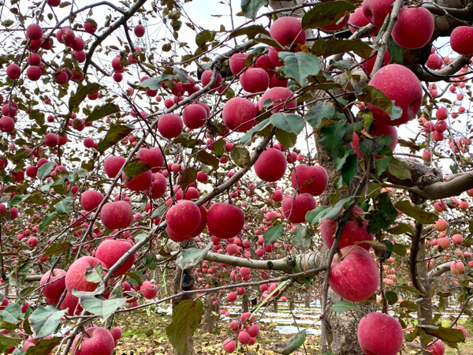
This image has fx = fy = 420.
From the lens, point column 337, row 4 is about 582 millimeters away.
From the lens, the red apple at column 397, row 92 is about 609 millimeters away.
From the lens, the green leaf at column 340, row 47 is about 581 millimeters away.
From the lens, point column 382, row 5 is about 692 millimeters away.
From the lens, point column 345, row 274 is about 616 millimeters away.
From the lens, point column 404, row 87 is about 611 millimeters away.
Point column 345, row 274 and the red apple at column 397, row 92 sit about 279 millimeters from each other.
